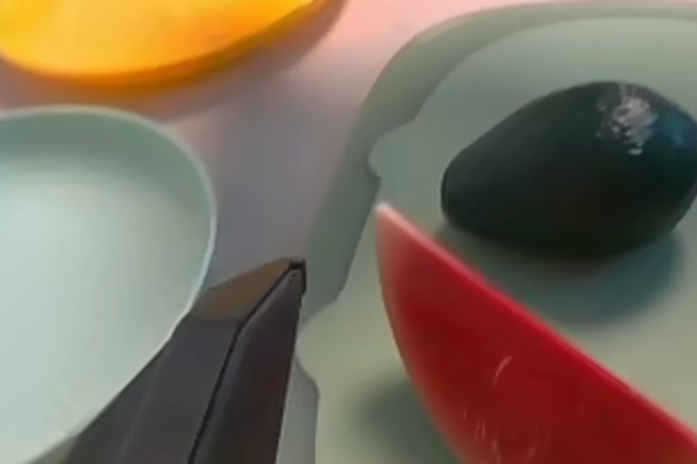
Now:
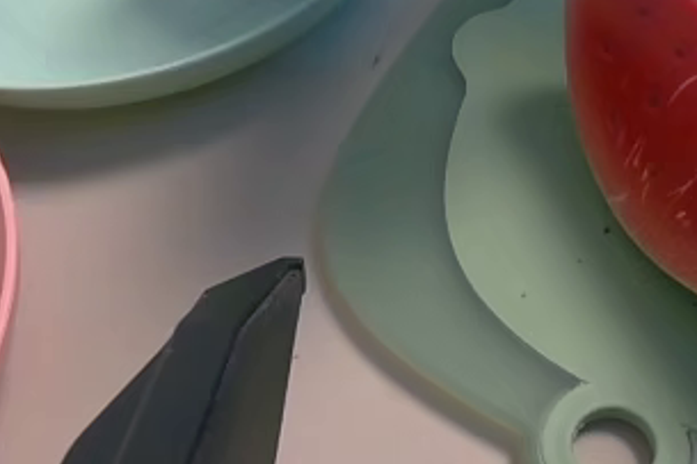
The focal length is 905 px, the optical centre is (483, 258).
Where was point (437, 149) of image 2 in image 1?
[305, 459]
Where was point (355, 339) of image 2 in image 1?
out of view
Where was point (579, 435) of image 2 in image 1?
out of view
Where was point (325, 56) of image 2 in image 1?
hidden
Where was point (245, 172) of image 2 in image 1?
out of view
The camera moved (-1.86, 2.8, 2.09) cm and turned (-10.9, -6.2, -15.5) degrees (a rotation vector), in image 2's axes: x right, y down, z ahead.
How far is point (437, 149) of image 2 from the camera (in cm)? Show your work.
Same point in image 1: (305, 459)
Lens distortion: small
Without the rotation = (305, 459) rotated by (10.9, 6.2, 15.5) degrees = (384, 244)
Disparity in y = 244 - 149 = 95 px
Pixels from centre = 244 - 258 = -14 px
Depth = (focal length * move down - pixels from centre * move ahead) / disparity = (905 * 2.8 - (-14) * 2.09) / 95 = (2534 - (-29.26)) / 95 = 2563.26 / 95 = 27.0 cm
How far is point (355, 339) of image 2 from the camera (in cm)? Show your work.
Same point in image 1: out of view, so can't triangulate
Depth by eye ≈ 23.5 cm
